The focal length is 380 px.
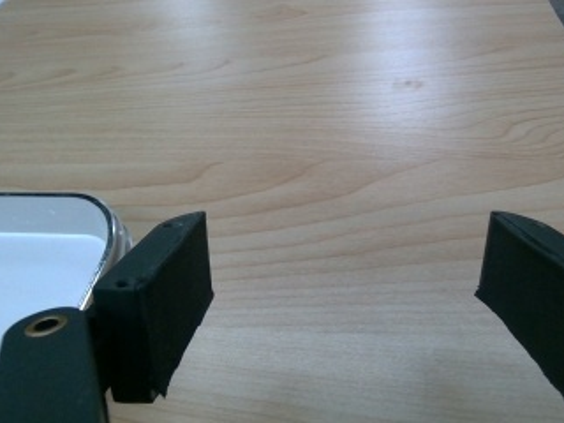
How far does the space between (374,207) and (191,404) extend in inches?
4.09

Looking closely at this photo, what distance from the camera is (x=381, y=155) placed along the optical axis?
0.18 m

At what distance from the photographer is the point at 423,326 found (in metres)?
0.13

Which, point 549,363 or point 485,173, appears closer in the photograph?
point 549,363

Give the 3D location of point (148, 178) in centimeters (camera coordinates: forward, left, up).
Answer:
(20.4, 6.8, 1.7)

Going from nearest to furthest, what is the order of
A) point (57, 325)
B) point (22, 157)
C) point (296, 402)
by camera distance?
point (57, 325) → point (296, 402) → point (22, 157)

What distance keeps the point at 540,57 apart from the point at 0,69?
37.6cm

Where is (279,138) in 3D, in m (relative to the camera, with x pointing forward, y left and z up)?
(0.205, 0.001, 0.039)

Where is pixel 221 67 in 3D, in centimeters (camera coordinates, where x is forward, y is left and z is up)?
(25.9, 4.0, 9.6)

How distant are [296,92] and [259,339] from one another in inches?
5.78

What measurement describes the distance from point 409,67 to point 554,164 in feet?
0.33

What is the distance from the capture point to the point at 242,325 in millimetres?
145

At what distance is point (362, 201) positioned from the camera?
0.17 m

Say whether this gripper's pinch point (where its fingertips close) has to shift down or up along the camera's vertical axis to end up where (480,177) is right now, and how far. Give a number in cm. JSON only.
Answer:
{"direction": "up", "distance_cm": 2.2}

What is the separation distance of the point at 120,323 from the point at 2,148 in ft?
0.76

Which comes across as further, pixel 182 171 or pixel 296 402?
pixel 182 171

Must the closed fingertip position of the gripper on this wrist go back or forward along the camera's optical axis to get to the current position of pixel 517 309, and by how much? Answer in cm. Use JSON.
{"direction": "back", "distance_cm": 3.3}

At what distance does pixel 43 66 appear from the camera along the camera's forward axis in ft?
0.99

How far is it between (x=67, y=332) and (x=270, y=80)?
20.5 centimetres

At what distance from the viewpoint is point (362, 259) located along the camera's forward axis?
0.499ft

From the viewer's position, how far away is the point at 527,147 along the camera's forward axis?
17.1cm

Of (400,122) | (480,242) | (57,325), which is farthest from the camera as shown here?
(400,122)

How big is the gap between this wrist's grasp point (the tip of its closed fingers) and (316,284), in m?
0.04

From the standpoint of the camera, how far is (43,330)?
0.07 metres

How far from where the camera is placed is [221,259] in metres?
0.17

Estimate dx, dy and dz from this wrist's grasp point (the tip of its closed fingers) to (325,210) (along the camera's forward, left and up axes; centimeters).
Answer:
(5.9, -0.1, 0.7)

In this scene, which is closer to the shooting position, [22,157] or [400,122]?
[400,122]
